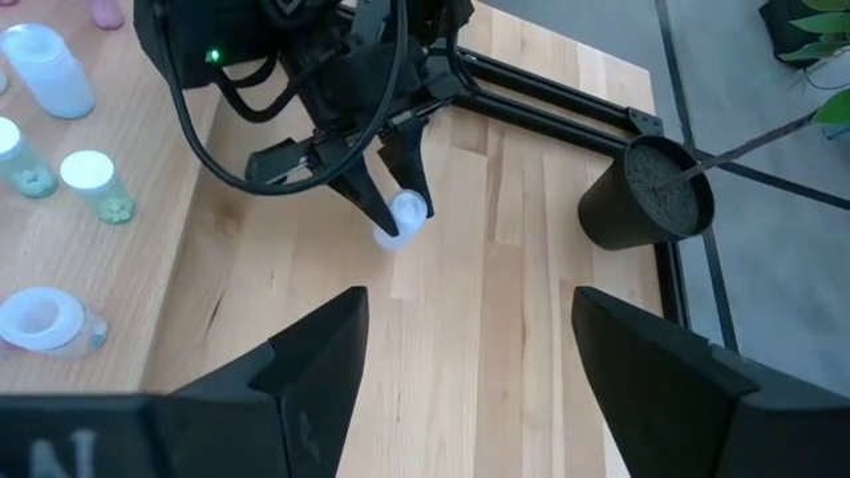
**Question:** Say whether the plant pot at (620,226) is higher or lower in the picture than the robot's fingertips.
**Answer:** Higher

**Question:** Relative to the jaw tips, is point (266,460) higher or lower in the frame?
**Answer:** Lower

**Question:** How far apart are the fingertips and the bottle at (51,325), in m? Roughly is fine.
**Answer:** 0.25

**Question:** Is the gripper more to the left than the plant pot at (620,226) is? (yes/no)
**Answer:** Yes

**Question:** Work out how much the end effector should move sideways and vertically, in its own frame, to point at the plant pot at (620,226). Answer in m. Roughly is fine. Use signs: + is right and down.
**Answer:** (0.20, 0.10)

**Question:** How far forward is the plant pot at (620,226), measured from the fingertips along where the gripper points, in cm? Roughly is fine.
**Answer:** 35

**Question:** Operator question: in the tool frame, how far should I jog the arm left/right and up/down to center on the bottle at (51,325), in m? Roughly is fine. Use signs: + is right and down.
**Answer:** (-0.22, 0.07)

